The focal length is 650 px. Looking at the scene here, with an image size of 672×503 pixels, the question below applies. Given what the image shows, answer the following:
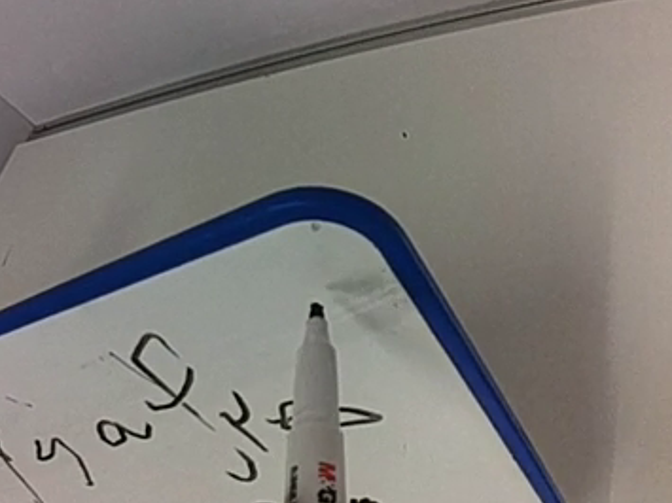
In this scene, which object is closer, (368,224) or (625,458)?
(368,224)

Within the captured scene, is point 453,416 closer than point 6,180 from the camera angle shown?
Yes

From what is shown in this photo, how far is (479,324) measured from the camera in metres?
0.347

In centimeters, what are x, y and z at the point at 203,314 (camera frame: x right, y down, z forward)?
(-3.2, 1.6, 15.6)

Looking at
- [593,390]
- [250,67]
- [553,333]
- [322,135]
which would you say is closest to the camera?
[593,390]

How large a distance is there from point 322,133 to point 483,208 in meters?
0.167

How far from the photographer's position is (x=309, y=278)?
144 millimetres

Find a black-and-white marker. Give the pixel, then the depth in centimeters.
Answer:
[311, 433], 11.0 centimeters

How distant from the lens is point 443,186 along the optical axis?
411mm

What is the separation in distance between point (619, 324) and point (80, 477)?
25.5 cm

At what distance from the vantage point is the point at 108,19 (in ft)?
2.135

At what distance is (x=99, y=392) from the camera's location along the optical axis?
0.186m

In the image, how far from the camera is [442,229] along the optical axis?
15.47 inches

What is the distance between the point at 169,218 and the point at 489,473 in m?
0.418

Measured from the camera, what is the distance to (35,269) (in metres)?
0.636

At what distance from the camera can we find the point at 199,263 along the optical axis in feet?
0.472

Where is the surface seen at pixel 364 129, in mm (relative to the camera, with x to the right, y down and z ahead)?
(21, -90, 478)

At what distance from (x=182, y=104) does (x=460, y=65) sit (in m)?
0.311
